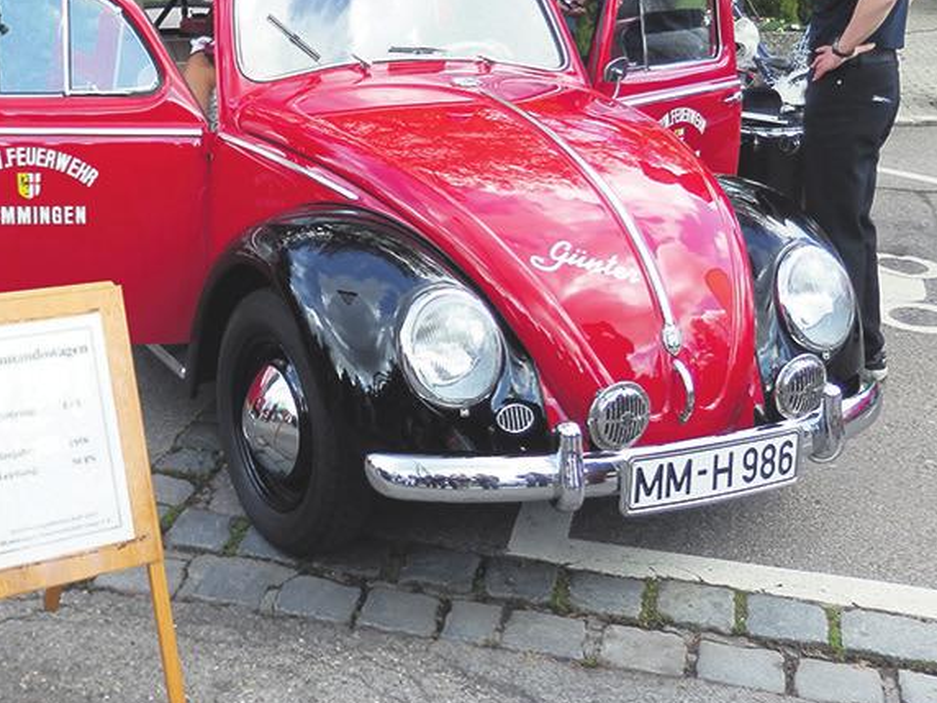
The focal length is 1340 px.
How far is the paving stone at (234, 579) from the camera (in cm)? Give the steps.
Opposite edges: (191, 564), (289, 578)
Actual size ≈ 28.1 cm
Size in the image = √((289 − 191)² + (578 − 564)²) = 99 px
Distance = focal length × actual size / size in the image = 1340 × 28.1 / 99 = 380.3 cm
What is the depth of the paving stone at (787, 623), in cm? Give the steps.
Opposite edges: (746, 614), (829, 627)
Actual size ≈ 22.4 cm
Size in the image = √((829 − 746)² + (627 − 614)²) = 84 px
Distance = focal length × actual size / size in the image = 1340 × 22.4 / 84 = 357.3 cm
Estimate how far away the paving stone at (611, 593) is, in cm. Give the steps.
Opposite edges: (567, 589), (642, 603)
Actual size ≈ 21.2 cm
Size in the image = √((642 − 567)² + (603 − 589)²) = 76 px
Distance = focal length × actual size / size in the image = 1340 × 21.2 / 76 = 373.8 cm
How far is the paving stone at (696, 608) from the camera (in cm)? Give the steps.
Opposite edges: (657, 599), (735, 613)
Actual size ≈ 21.5 cm
Size in the image = √((735 − 657)² + (613 − 599)²) = 79 px
Distance = focal length × actual size / size in the image = 1340 × 21.5 / 79 = 364.7 cm
